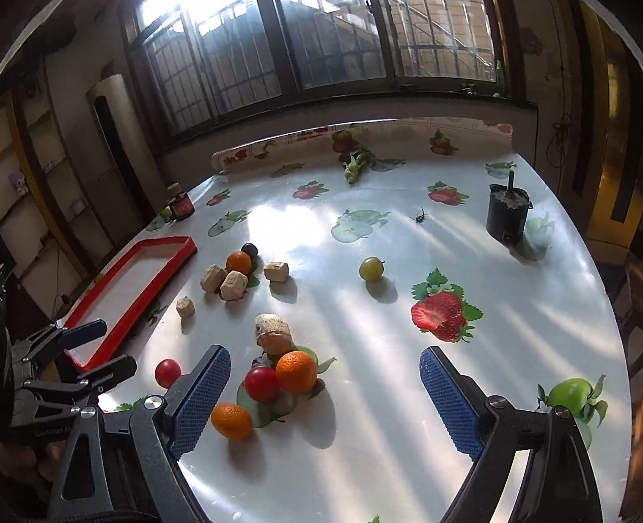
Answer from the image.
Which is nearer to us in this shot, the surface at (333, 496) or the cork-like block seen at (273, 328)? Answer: It looks like the surface at (333, 496) is nearer.
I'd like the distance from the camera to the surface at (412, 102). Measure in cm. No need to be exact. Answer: Close to 109cm.
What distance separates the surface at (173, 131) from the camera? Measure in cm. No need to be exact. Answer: Estimated at 191cm.
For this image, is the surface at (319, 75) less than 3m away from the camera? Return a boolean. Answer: True
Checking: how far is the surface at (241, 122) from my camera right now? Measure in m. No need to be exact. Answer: 1.50m.
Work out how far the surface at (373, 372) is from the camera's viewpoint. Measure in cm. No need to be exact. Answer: Looks like 21cm.
